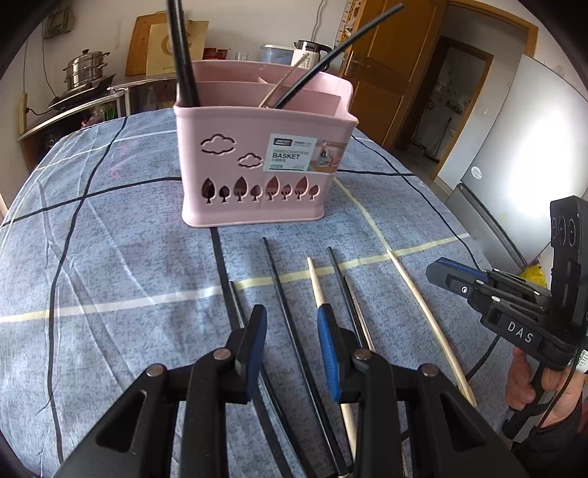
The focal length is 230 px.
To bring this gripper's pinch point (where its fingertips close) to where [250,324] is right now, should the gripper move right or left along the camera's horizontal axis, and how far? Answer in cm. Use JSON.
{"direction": "left", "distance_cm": 1.8}

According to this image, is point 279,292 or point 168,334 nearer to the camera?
point 168,334

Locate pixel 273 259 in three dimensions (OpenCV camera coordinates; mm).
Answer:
(-14, 5, 190)

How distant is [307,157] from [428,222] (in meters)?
0.222

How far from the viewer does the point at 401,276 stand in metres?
0.211

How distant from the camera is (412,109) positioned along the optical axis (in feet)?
7.386

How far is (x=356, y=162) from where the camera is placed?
1.145ft

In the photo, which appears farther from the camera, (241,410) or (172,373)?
(241,410)

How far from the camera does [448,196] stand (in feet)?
7.353

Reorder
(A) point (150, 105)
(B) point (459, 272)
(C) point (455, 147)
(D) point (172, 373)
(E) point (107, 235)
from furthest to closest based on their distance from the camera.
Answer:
(C) point (455, 147)
(A) point (150, 105)
(E) point (107, 235)
(B) point (459, 272)
(D) point (172, 373)

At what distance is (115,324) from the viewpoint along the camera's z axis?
0.121 m

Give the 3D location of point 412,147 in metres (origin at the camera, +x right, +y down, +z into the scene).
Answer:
(1.847, -1.593, 2.801)

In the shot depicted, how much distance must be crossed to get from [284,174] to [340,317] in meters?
0.127

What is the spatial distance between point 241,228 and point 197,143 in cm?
8.8

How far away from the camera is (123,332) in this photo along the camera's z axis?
12.0cm

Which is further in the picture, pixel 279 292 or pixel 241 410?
pixel 279 292

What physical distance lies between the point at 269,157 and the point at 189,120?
0.070 metres

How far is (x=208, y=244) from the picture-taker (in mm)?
185

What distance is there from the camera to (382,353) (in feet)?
0.507

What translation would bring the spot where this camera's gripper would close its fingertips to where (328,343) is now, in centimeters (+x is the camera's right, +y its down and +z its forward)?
(1.6, 0.3, -4.2)

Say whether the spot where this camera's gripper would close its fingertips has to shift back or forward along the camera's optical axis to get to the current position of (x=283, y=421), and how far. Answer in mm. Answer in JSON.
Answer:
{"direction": "back", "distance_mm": 18}

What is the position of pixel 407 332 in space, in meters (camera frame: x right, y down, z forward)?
(0.102, 0.070, 0.170)

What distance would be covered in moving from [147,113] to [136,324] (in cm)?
47.2

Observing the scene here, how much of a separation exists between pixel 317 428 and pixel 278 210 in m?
0.188

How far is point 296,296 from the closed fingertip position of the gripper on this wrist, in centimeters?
4.2

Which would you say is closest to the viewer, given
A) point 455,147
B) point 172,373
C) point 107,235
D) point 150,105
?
point 172,373

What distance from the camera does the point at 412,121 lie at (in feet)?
7.973
